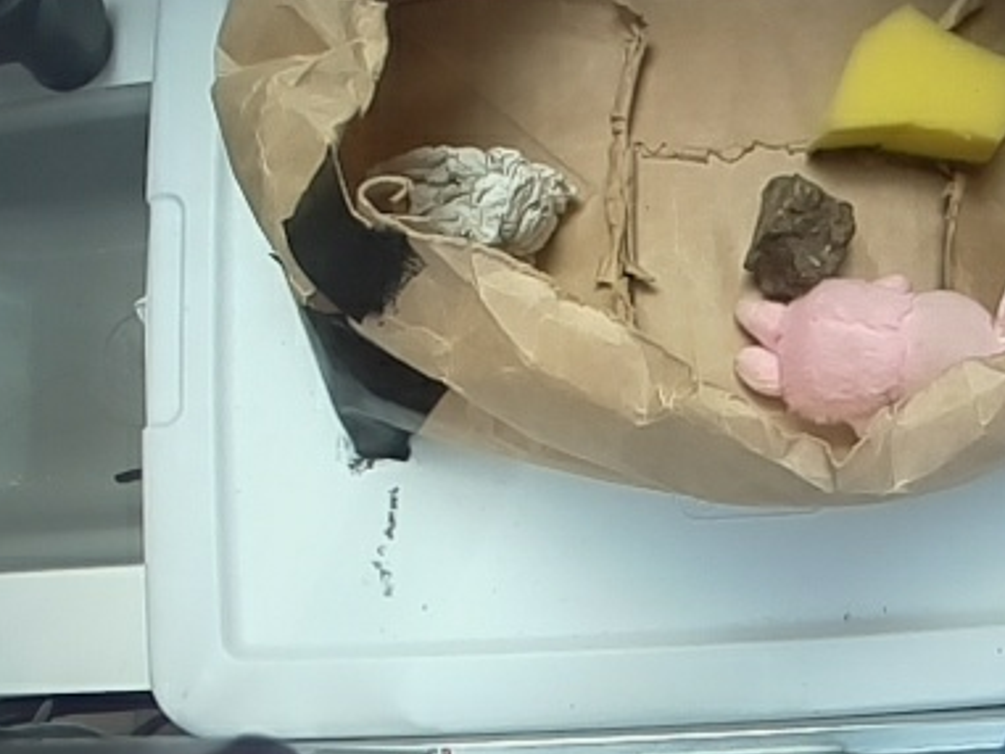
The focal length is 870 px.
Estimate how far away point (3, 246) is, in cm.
38.1
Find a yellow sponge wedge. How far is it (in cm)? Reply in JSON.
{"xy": [924, 90], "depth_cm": 25.8}
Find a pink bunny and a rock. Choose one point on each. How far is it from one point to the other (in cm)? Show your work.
Pink bunny: at (853, 346), depth ≈ 25.0 cm
Rock: at (808, 228), depth ≈ 26.2 cm
Gap in the image plane ≈ 3.9 cm
Depth gap = 26.2 − 25.0 = 1.2 cm
Total distance = √(gap in the image plane² + depth gap²) = √(3.9² + 1.2²) = 4.1 cm
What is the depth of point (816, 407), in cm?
26.0
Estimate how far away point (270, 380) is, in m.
0.295
